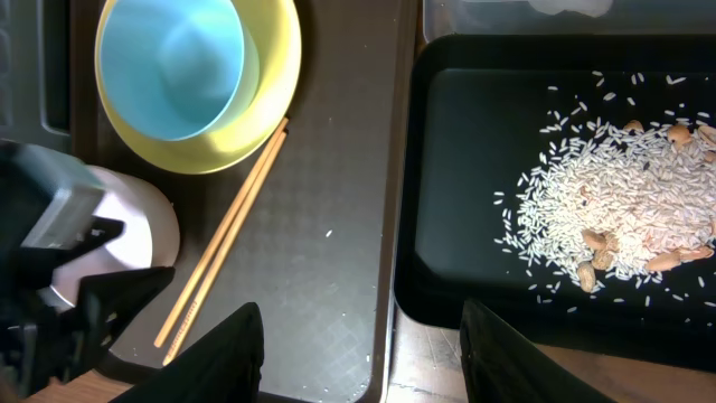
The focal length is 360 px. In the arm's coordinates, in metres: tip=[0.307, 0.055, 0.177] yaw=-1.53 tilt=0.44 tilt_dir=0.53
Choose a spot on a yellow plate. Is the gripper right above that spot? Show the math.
Yellow plate: at (203, 155)
Going straight down, the gripper lands at: (406, 239)
Offset right in the picture ≈ -0.172 m
Offset up in the picture ≈ 0.062 m
Picture right, in the arm's axes = (cos(yaw), sin(yaw)) = (cos(-1.53), sin(-1.53)) = (0.041, -0.999)
Picture up, in the arm's axes = (-sin(yaw), cos(yaw)) = (0.999, 0.041)
Move = offset right * picture right + offset up * picture up = -0.172 * (0.041, -0.999) + 0.062 * (0.999, 0.041) = (0.055, 0.174) m
Goal = tip + move = (0.307, 0.055) + (0.055, 0.174) = (0.362, 0.229) m
Distance to move = sqrt(0.055^2 + 0.174^2) = 0.182 m
Lined up (within 0.02 m)? 0.182 >= 0.02, so no
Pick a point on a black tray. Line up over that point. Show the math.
Black tray: at (483, 100)
Going straight down, the gripper lands at: (406, 239)
Offset right in the picture ≈ 0.052 m
Offset up in the picture ≈ 0.099 m
Picture right, in the arm's axes = (cos(yaw), sin(yaw)) = (cos(-1.53), sin(-1.53)) = (0.041, -0.999)
Picture up, in the arm's axes = (-sin(yaw), cos(yaw)) = (0.999, 0.041)
Move = offset right * picture right + offset up * picture up = 0.052 * (0.041, -0.999) + 0.099 * (0.999, 0.041) = (0.101, -0.048) m
Goal = tip + move = (0.307, 0.055) + (0.101, -0.048) = (0.408, 0.007) m
Distance to move = sqrt(0.101^2 + (-0.048)^2) = 0.112 m
Lined up already (within 0.02 m)? 0.112 >= 0.02, so no
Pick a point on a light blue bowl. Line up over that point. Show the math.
Light blue bowl: at (172, 39)
Going straight down, the gripper lands at: (406, 239)
Offset right in the picture ≈ -0.198 m
Offset up in the picture ≈ 0.158 m
Picture right, in the arm's axes = (cos(yaw), sin(yaw)) = (cos(-1.53), sin(-1.53)) = (0.041, -0.999)
Picture up, in the arm's axes = (-sin(yaw), cos(yaw)) = (0.999, 0.041)
Move = offset right * picture right + offset up * picture up = -0.198 * (0.041, -0.999) + 0.158 * (0.999, 0.041) = (0.150, 0.204) m
Goal = tip + move = (0.307, 0.055) + (0.150, 0.204) = (0.457, 0.259) m
Distance to move = sqrt(0.150^2 + 0.204^2) = 0.253 m
Lined up already (within 0.02 m)? 0.253 >= 0.02, so no
